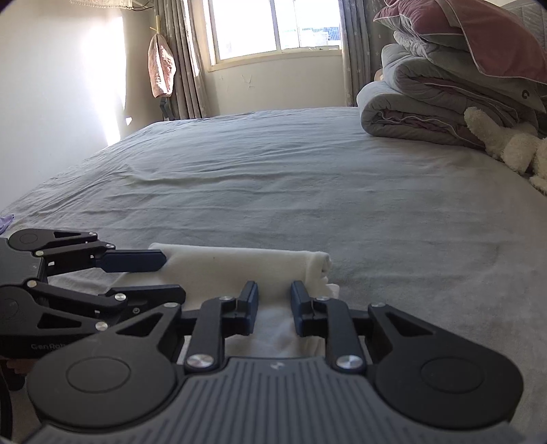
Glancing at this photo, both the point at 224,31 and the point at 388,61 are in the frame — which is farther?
the point at 224,31

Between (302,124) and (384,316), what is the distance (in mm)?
873

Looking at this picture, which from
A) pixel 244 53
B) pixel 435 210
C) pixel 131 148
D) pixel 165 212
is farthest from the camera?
pixel 244 53

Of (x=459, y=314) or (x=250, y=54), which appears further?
(x=250, y=54)

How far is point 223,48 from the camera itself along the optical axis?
2.179 m

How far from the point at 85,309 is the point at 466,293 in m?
0.274

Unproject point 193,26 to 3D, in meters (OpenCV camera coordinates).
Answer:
(-0.848, -2.091, 1.925)

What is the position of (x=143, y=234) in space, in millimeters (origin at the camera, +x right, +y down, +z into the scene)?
(-179, 10, 314)

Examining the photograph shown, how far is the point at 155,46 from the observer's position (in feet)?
6.004

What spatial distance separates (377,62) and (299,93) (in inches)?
32.11

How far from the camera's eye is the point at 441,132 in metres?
0.550

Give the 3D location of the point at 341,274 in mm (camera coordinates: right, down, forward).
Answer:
(57, 41, 211)

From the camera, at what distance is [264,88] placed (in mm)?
2261

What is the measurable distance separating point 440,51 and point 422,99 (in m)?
0.150

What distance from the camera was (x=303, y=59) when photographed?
2040mm

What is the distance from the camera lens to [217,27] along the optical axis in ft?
6.712

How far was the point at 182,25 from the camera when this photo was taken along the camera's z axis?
1.843 m

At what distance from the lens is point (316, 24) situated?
190.5 centimetres

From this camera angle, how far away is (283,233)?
0.927ft

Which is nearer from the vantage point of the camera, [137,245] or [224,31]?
[137,245]

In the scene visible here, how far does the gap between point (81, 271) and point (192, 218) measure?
0.565ft

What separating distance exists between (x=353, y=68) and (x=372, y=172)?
2026mm

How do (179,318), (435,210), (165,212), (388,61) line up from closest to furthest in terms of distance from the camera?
(179,318) → (435,210) → (165,212) → (388,61)
